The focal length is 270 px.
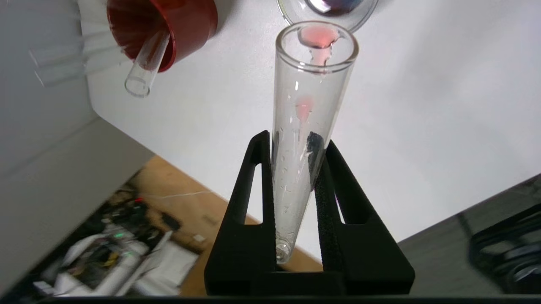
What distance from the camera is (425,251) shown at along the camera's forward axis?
1.437 meters

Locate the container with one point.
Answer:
(367, 10)

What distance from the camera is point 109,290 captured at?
89.71 inches

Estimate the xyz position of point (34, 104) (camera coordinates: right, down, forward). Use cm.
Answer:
(-37.5, -7.3, 43.5)

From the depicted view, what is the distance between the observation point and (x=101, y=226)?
249.7 centimetres

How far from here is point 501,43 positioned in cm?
23.0

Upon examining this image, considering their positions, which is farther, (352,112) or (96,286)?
(96,286)

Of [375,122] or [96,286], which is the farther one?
[96,286]

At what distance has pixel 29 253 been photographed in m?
0.640

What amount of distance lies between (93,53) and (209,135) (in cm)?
23.9

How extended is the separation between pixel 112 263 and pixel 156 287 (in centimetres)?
45.8

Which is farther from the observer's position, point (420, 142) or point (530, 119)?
point (420, 142)

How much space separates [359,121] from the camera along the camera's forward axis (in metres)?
0.328

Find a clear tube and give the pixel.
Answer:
(146,63)

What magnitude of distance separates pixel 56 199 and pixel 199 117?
1.484 ft

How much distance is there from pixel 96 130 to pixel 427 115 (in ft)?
2.114

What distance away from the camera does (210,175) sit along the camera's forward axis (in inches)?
20.54

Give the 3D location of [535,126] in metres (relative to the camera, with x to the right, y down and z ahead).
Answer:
(0.252, -0.023, 0.255)

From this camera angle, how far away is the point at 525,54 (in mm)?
228
